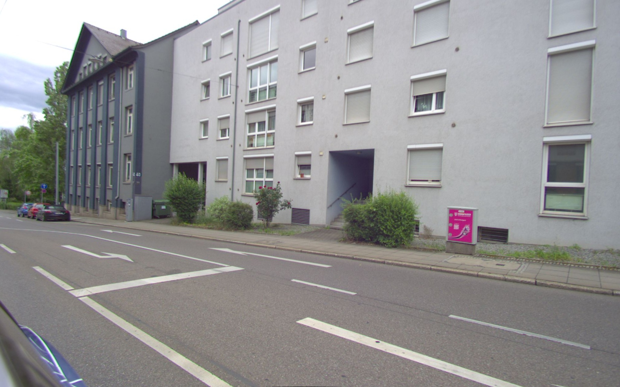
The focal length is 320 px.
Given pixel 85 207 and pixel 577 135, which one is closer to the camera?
pixel 577 135

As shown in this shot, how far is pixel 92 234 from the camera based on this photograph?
15580 millimetres

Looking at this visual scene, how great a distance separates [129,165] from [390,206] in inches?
965

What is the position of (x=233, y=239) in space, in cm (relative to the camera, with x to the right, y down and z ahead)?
(-295, 188, 1322)

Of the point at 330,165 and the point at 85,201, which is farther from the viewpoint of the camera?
the point at 85,201

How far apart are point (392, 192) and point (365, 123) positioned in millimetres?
4503

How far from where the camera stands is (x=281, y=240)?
12.7 meters

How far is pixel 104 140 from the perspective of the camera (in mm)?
28728

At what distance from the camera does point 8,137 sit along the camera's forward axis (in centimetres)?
5738

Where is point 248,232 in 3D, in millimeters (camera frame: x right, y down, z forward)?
(-2709, 1862, 15288)

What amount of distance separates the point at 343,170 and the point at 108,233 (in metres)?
12.3

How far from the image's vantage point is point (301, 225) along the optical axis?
16615mm

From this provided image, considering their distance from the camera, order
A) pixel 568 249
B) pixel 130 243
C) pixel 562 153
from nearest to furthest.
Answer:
pixel 568 249 → pixel 562 153 → pixel 130 243

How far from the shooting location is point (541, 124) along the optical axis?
10110 millimetres

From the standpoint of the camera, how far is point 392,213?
34.1 feet

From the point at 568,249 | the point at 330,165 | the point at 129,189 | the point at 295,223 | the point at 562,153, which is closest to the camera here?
the point at 568,249

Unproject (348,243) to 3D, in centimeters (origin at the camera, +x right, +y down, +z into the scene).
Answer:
(150, 175, 1123)

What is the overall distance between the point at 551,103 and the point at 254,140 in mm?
14539

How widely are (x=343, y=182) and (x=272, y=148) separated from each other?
4589 mm

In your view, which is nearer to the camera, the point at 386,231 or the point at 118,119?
the point at 386,231

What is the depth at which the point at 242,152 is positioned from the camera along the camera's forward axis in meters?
20.0

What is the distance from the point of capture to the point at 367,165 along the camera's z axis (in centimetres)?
1845

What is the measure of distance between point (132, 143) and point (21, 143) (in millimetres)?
40239
